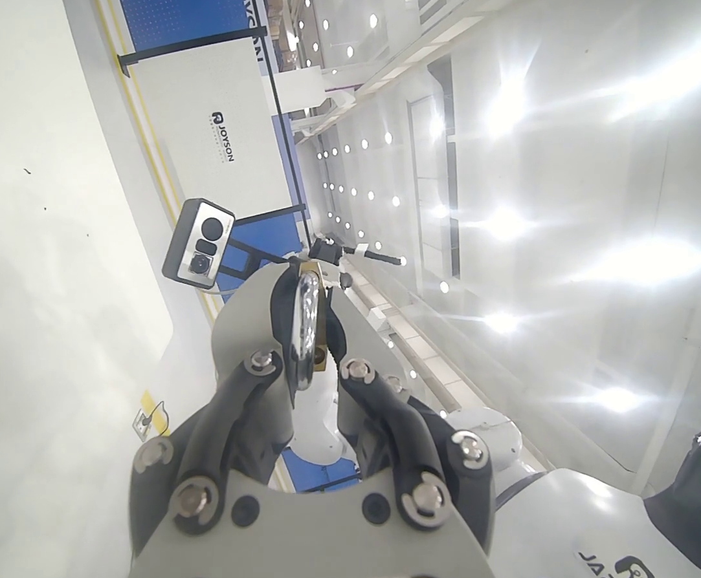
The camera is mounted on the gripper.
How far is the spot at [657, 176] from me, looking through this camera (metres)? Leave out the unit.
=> 3.02
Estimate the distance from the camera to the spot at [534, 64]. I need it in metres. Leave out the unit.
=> 3.67
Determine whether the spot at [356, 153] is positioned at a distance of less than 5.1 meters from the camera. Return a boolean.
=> False
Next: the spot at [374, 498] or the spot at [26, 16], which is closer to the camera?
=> spot at [374, 498]
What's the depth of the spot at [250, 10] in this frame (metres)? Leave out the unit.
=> 2.28
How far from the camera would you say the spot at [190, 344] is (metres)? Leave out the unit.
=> 2.35
